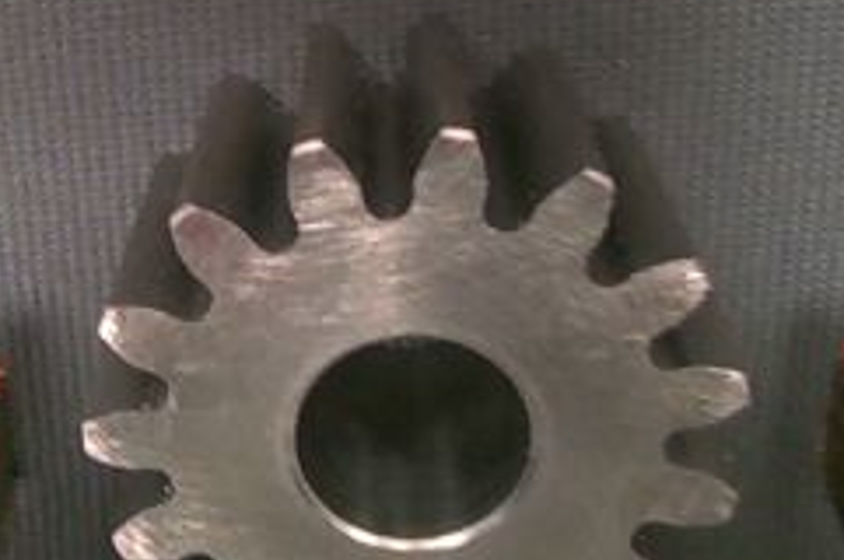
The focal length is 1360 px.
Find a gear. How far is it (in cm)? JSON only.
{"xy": [400, 295], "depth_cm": 8.1}
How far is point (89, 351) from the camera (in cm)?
10.6
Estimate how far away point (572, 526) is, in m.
0.086
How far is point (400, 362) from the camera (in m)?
0.100
